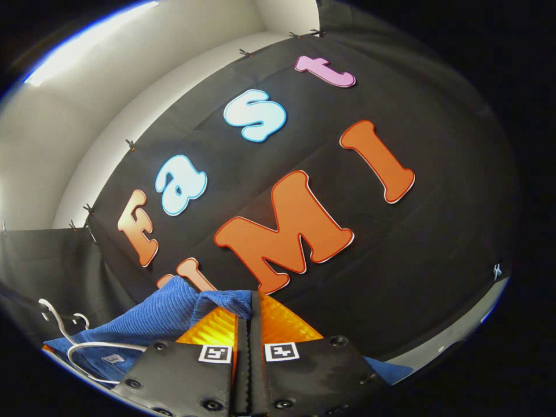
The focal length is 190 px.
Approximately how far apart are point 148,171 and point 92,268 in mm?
759

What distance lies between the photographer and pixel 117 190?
0.746 meters

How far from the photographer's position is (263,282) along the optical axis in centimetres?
60.6

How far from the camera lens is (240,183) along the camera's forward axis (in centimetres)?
64.2

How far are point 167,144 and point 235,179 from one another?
458 millimetres

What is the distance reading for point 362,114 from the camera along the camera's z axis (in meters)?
0.545

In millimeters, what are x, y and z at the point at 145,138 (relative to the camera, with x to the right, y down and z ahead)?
(-737, -473, 792)

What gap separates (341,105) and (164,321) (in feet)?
2.561

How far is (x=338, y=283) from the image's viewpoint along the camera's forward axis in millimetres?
580

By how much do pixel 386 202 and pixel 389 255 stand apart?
0.674 feet

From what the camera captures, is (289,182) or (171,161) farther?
(171,161)

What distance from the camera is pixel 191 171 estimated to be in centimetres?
69.1

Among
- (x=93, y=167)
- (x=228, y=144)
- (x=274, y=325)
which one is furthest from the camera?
(x=93, y=167)

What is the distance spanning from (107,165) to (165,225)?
109.0cm

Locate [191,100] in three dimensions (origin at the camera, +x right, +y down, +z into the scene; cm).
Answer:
(-41.3, -65.0, 73.6)

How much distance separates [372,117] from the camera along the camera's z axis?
1.766ft

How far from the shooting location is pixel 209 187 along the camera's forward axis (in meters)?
0.667

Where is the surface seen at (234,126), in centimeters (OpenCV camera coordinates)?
(-16.1, -37.3, 66.0)

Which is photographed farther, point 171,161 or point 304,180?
point 171,161

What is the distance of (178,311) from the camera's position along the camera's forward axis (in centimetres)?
10.8

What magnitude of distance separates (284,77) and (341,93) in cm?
25.5

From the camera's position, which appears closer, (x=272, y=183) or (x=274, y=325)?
(x=274, y=325)

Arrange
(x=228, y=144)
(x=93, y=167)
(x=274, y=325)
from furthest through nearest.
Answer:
1. (x=93, y=167)
2. (x=228, y=144)
3. (x=274, y=325)
